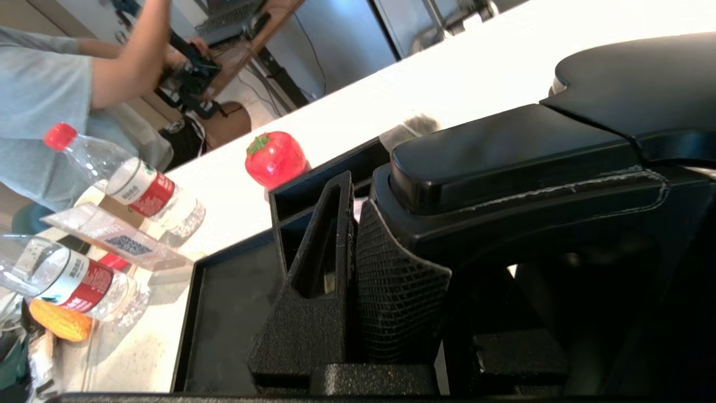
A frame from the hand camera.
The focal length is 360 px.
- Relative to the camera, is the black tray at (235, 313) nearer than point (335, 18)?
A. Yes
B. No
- A
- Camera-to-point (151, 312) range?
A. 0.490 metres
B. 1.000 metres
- A
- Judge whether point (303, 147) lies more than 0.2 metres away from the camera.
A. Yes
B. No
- A
